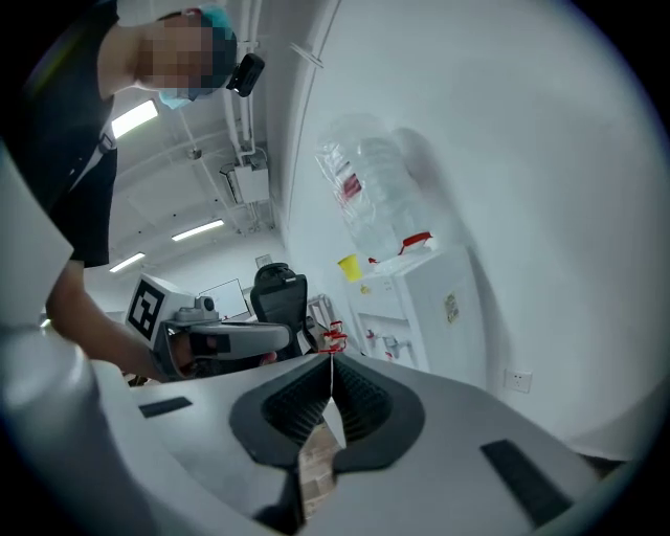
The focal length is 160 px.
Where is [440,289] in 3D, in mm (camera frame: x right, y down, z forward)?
(233, 33, 308)

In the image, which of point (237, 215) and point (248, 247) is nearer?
point (237, 215)

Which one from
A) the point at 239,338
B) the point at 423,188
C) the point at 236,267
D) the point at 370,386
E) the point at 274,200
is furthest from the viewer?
the point at 236,267

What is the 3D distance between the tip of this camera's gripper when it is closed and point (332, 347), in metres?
0.815

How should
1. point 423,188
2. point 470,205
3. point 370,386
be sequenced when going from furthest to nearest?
point 423,188
point 470,205
point 370,386

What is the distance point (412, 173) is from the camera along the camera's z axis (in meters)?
0.450

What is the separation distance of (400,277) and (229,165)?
2871 mm

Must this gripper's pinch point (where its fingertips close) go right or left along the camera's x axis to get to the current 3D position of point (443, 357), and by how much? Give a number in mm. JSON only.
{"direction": "right", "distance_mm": 255}

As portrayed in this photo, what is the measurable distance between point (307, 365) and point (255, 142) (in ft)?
10.235

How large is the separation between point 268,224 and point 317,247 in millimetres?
3447

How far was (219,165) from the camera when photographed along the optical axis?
1.917 m

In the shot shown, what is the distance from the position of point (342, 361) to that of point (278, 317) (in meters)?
0.937

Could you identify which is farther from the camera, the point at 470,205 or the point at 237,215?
the point at 237,215

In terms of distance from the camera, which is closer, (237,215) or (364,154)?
(364,154)

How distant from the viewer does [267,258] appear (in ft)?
14.268

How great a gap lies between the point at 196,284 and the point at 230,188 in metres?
3.035

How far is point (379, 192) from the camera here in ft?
1.211

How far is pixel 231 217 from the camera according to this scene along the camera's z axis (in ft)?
10.158

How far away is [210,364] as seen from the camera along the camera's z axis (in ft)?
0.456

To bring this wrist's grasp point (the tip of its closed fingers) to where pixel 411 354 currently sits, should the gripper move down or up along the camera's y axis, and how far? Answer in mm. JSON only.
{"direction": "down", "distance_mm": 156}

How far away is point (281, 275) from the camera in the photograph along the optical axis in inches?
37.37

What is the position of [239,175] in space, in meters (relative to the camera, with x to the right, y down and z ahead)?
(-1.449, -1.512, 1.966)

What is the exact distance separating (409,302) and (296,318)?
93.8 cm

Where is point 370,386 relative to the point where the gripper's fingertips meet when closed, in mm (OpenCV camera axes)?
(24, 1, -41)

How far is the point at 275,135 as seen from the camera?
177.1 cm

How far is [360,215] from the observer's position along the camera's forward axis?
16.47 inches

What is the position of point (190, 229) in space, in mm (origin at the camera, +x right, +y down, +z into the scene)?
(-2985, -924, 2534)
